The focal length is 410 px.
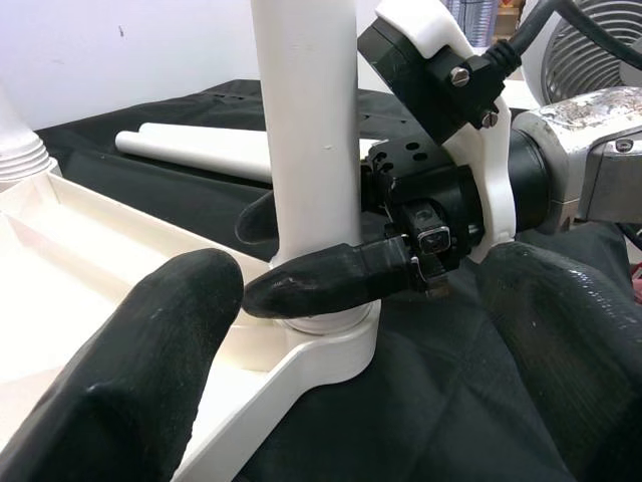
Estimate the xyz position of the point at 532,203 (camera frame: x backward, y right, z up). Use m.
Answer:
(-0.170, 0.085, 0.014)

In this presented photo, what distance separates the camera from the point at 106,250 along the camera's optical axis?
0.276 m

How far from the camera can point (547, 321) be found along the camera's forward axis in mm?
73

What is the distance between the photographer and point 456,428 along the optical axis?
184 millimetres

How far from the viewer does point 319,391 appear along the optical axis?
0.667ft

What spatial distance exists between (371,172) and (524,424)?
13.4cm

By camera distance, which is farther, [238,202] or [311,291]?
[238,202]

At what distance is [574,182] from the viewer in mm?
162

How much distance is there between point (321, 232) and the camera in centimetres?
15.9

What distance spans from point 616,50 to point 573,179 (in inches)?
2.31

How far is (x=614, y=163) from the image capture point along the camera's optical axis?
157mm

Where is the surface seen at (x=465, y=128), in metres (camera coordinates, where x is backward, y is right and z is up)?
(-0.150, 0.050, 0.040)

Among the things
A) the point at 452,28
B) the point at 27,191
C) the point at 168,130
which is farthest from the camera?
the point at 168,130

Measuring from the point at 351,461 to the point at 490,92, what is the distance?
15.4cm

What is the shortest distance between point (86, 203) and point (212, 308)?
275 mm

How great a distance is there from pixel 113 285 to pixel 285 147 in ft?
0.538

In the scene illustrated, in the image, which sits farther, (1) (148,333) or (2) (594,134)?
(2) (594,134)

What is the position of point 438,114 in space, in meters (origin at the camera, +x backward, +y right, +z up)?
(-0.141, 0.038, 0.042)

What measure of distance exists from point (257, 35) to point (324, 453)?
0.168 m

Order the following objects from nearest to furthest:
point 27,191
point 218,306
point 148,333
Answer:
point 148,333 < point 218,306 < point 27,191

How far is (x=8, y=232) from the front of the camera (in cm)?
29.1

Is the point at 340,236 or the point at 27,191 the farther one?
the point at 27,191

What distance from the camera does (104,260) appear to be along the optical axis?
0.873ft
